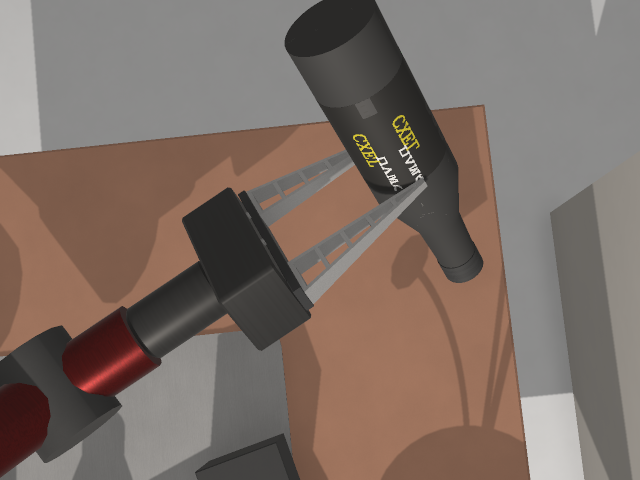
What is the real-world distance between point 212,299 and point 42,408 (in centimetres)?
12.7

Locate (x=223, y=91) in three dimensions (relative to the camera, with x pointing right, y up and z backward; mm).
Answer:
(-164, 253, -1639)

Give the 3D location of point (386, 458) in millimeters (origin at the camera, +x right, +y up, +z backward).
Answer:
(51, -166, -732)

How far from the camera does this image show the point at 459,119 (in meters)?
0.759

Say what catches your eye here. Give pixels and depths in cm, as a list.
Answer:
- bottle (384, 121): 58.6 cm

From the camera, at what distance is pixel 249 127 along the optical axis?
1.630 m

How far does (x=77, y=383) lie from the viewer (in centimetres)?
62.2

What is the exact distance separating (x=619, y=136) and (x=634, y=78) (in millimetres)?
103

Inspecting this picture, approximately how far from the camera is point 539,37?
1.631m

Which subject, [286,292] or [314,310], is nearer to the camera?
[286,292]

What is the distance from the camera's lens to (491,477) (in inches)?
28.64

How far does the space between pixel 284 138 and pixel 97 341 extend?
231mm

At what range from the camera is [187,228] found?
655 mm

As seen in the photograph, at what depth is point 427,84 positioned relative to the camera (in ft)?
5.343

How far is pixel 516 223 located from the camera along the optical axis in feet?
5.240

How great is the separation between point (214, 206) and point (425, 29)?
1068mm

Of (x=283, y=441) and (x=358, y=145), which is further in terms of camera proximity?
(x=283, y=441)

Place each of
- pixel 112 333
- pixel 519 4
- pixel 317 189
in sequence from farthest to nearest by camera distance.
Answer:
1. pixel 519 4
2. pixel 317 189
3. pixel 112 333
